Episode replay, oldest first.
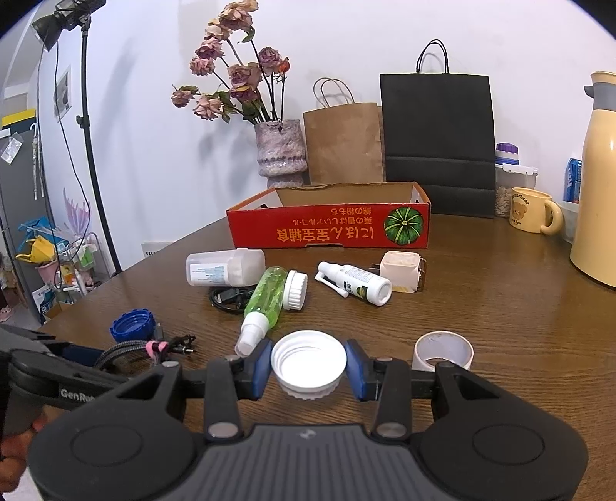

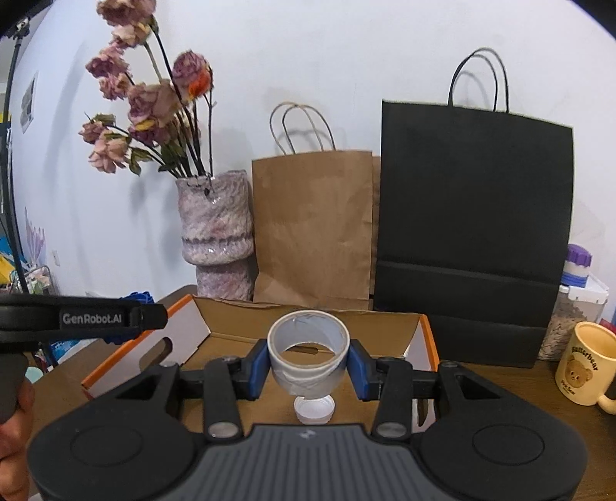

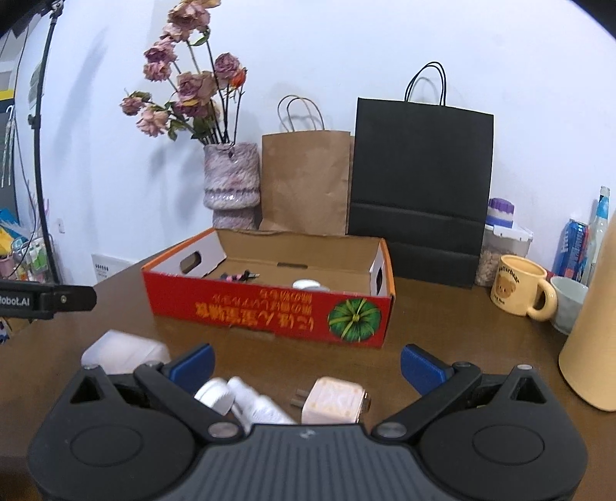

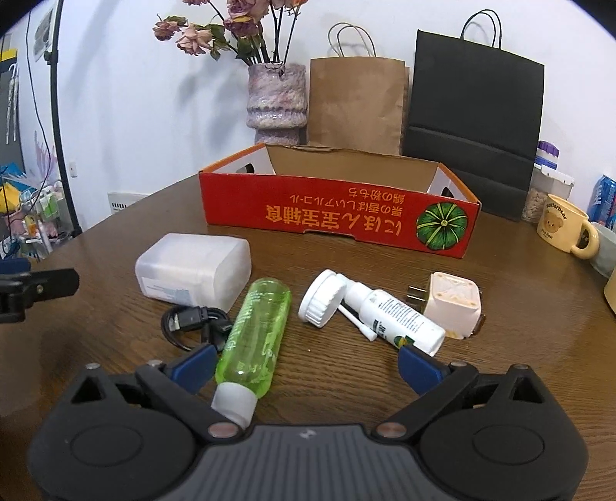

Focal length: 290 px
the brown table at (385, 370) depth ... 18.0 centimetres
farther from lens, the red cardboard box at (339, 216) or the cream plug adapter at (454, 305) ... the red cardboard box
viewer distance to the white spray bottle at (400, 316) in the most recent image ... 18.5 centimetres
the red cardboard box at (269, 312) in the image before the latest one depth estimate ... 33.2 centimetres
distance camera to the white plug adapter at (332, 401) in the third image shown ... 21.4 centimetres
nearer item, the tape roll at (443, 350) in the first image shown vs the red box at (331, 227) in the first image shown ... the tape roll
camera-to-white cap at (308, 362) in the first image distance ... 13.1 centimetres
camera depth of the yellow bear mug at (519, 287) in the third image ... 37.6 centimetres
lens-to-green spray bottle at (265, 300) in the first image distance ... 27.1 centimetres
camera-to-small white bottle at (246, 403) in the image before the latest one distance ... 21.7 centimetres
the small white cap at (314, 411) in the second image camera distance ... 26.7 centimetres
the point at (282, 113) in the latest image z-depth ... 51.4 centimetres
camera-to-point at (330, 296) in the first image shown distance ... 31.9 centimetres
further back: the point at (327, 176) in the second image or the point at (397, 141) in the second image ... the point at (327, 176) in the second image
